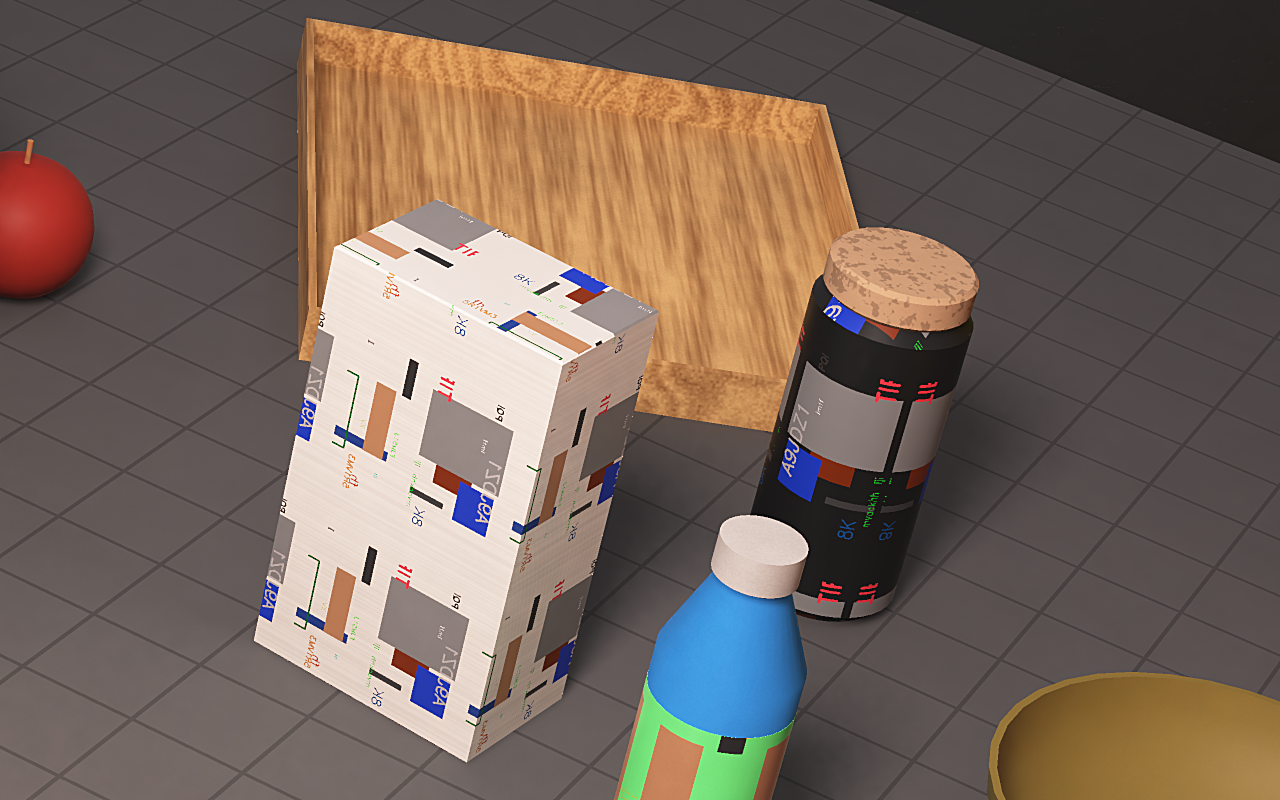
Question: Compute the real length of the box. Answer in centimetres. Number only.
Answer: 18

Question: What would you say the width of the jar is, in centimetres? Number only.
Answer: 6

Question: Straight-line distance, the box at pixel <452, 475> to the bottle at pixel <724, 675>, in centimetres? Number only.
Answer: 14

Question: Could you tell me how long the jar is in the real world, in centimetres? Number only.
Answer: 16

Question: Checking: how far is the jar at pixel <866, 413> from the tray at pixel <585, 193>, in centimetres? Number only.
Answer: 36

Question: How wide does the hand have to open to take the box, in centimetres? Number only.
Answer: 12

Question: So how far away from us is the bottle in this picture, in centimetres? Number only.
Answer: 128

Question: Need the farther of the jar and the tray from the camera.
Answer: tray

